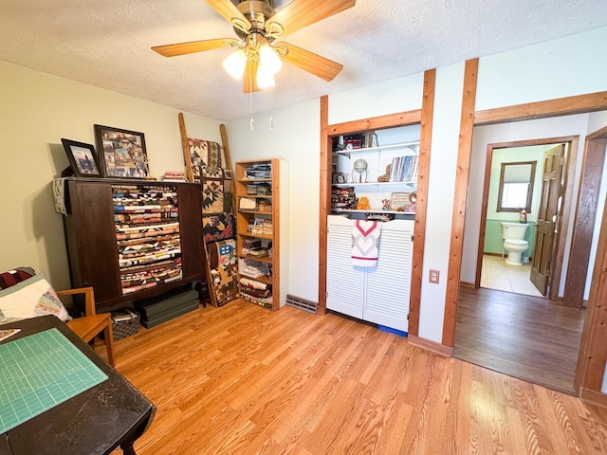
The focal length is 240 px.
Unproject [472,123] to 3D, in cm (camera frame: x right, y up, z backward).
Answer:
(134, 82, -193)

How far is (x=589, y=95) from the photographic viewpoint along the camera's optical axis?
157 cm

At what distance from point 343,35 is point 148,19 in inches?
47.0

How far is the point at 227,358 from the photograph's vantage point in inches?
83.2

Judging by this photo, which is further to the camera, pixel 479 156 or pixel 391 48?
pixel 479 156

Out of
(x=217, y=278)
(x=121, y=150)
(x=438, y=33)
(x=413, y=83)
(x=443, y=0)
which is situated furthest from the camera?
(x=217, y=278)

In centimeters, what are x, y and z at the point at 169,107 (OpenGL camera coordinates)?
(-161, 144, -293)

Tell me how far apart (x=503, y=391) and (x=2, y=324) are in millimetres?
3096

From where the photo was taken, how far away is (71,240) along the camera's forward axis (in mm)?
2152

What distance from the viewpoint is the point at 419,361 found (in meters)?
2.09

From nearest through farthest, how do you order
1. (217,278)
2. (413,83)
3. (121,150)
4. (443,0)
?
(443,0), (413,83), (121,150), (217,278)

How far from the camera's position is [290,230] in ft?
10.1

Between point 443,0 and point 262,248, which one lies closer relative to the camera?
point 443,0

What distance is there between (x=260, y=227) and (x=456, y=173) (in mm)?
2242

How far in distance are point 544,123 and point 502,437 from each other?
351 cm

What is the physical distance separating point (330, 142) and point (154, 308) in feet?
8.54

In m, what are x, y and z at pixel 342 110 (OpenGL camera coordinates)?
(0.41, 1.21, -2.52)

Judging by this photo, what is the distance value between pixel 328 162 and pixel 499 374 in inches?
94.0

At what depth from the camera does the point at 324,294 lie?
287cm

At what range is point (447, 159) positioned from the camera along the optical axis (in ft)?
6.74

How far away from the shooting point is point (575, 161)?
2916 mm

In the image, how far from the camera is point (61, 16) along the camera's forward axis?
1431mm

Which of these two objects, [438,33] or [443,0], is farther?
[438,33]
